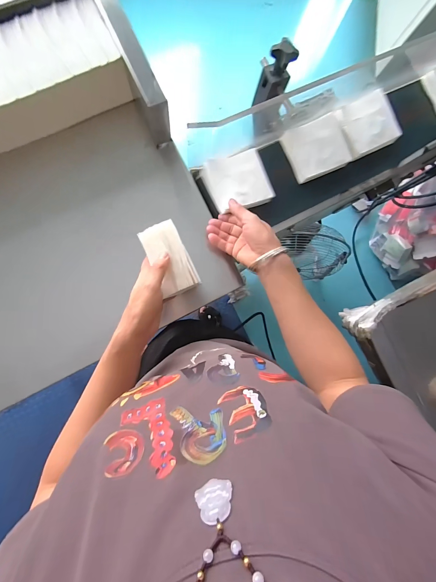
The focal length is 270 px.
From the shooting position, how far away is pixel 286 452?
199 millimetres

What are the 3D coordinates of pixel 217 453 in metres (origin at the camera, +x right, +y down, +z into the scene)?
(-0.001, 0.126, 0.208)

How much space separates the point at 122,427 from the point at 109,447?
18 millimetres

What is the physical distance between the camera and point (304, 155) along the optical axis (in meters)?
0.507

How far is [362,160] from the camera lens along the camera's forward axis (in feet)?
1.901

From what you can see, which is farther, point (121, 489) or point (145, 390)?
point (145, 390)

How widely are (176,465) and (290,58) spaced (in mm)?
576

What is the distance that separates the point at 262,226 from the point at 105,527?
1.194 ft

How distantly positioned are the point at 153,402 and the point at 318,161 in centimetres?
49.9

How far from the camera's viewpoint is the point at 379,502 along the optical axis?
17.0cm

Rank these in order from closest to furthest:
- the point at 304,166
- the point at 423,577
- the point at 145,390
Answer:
1. the point at 423,577
2. the point at 145,390
3. the point at 304,166

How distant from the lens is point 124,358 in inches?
13.66

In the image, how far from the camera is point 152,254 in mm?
383

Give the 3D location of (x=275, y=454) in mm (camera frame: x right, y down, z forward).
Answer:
(43, 122, 198)

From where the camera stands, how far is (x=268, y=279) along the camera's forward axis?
1.320 feet

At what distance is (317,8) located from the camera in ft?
5.973

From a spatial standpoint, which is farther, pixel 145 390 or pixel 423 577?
pixel 145 390

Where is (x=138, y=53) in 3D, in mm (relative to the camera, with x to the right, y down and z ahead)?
(-115, -342, 384)

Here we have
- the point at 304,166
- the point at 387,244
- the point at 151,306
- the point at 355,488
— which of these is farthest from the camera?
the point at 387,244

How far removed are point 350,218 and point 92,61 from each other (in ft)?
4.363

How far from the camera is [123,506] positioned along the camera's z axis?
189 millimetres

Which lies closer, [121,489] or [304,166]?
[121,489]

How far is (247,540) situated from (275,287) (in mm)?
296
